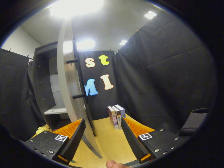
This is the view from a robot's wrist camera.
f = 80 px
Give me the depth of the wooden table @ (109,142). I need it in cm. approximately 38.5 centimeters
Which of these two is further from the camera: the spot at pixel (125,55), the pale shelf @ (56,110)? the spot at pixel (125,55)
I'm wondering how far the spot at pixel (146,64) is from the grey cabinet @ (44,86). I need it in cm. approximately 112.6 centimeters
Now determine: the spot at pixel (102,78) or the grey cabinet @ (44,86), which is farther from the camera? the spot at pixel (102,78)
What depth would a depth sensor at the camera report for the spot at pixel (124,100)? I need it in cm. approximately 131.3 centimeters
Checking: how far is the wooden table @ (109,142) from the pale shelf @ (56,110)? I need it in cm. approximately 48.2 centimeters
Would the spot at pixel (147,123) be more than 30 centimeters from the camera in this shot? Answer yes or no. yes
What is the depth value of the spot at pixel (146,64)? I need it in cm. approximately 86.3 centimeters
